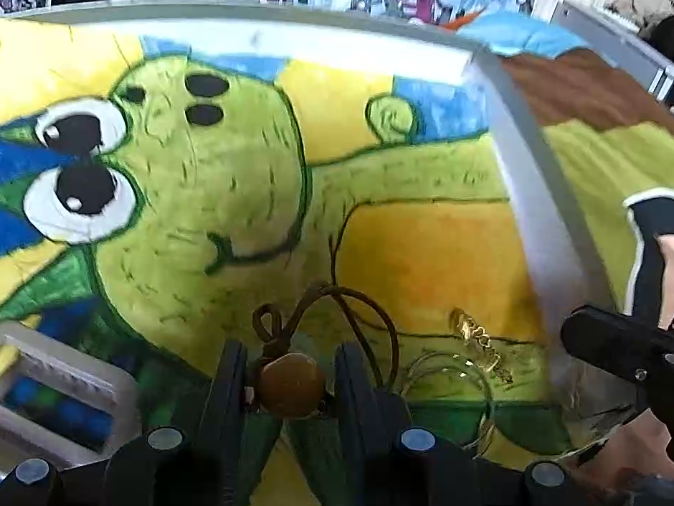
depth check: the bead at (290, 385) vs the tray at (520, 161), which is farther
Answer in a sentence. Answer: Of the bead at (290, 385) and the tray at (520, 161), the more distant from the viewpoint is the tray.
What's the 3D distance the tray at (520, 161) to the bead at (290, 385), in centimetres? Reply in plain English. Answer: Straight-line distance, the tray at (520, 161) to the bead at (290, 385): 21 centimetres.
